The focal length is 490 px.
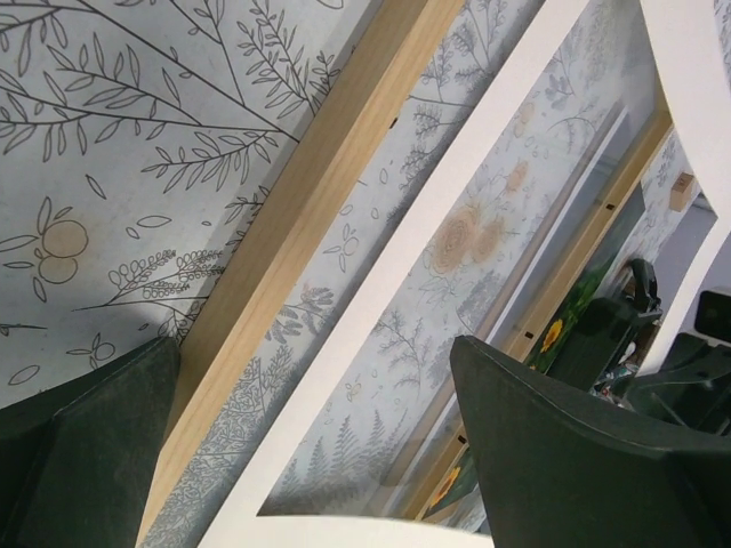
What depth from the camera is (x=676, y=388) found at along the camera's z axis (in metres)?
0.399

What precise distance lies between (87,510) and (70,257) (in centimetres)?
5.7

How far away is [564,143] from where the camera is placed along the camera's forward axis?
30.8 cm

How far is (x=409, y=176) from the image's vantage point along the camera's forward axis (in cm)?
20.0

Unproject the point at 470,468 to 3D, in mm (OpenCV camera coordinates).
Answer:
(115, 218, 556)

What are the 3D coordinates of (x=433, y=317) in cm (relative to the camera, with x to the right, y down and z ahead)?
(3.8, 2.5, 28.5)

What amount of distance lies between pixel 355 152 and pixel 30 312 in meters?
0.097

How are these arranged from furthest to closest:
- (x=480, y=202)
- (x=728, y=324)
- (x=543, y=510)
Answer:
(x=728, y=324) > (x=480, y=202) > (x=543, y=510)

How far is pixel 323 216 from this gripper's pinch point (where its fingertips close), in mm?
38

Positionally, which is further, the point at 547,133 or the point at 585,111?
the point at 585,111

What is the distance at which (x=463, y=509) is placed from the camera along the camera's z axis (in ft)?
2.184

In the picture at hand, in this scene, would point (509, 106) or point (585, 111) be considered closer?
point (509, 106)

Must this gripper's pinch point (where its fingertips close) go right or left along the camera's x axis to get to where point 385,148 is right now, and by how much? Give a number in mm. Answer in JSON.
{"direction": "right", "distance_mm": 22}

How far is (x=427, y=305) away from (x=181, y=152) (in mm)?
178

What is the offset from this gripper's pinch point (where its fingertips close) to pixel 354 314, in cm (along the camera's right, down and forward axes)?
(1.0, -0.2, 6.9)

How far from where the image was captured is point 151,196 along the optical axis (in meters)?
0.119

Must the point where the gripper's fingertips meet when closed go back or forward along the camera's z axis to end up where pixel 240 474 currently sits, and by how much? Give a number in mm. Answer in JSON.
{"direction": "forward", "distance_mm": 62}

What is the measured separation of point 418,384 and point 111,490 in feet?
0.784

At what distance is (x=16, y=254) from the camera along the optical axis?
10.1 centimetres

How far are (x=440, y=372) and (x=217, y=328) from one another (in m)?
0.221

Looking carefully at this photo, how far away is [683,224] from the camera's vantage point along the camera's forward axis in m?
0.906

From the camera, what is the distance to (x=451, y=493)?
0.545m

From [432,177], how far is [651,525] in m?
0.165

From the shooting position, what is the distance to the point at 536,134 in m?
0.271

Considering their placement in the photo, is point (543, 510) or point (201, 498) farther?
point (201, 498)

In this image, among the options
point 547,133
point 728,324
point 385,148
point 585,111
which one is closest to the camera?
point 385,148

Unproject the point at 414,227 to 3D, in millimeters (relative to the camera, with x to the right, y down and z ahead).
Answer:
(21, -20, 220)
